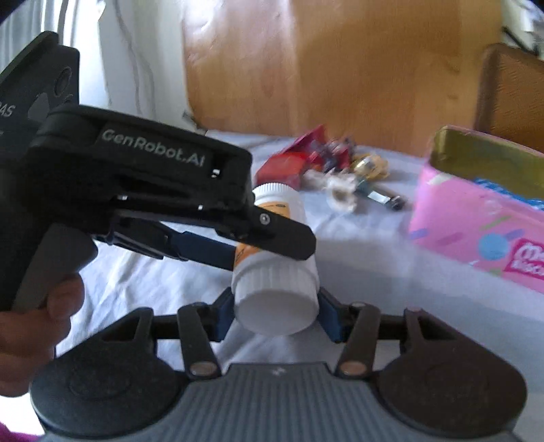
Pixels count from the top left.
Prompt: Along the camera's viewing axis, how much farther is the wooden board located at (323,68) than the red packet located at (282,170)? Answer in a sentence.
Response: The wooden board located at (323,68) is more remote from the camera than the red packet located at (282,170) by 103 mm.

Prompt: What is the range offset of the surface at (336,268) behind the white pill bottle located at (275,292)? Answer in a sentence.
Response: How much farther the surface at (336,268) is than the white pill bottle located at (275,292) from the camera: 88 mm.

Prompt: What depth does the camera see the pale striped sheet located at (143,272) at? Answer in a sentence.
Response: The z-distance from the camera to the pale striped sheet located at (143,272) is 207 mm.

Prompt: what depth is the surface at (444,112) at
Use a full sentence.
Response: The camera's distance to the surface at (444,112) comes out to 357 mm.

